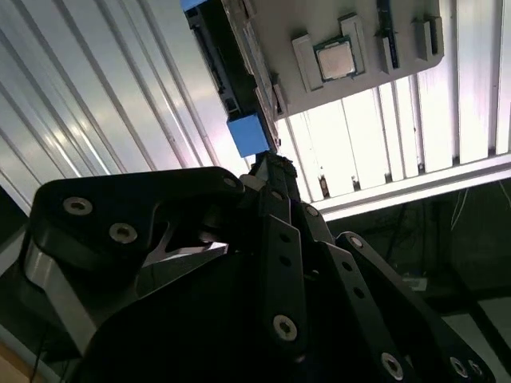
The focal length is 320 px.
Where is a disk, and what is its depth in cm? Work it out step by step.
Location: (249, 134)
Opposite edges: (234, 140), (264, 129)
Apparent span = √((264 − 234)² + (140 − 129)²) = 32 px
True span ≈ 2.1 cm
Depth = focal length × true span / apparent span = 320 × 2.1 / 32 = 21.0 cm
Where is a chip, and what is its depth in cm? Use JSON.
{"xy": [337, 60], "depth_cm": 31.0}
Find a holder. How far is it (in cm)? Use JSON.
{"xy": [327, 19], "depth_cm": 29.9}
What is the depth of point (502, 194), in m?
1.34
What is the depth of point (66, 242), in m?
0.07
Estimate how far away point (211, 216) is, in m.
0.11
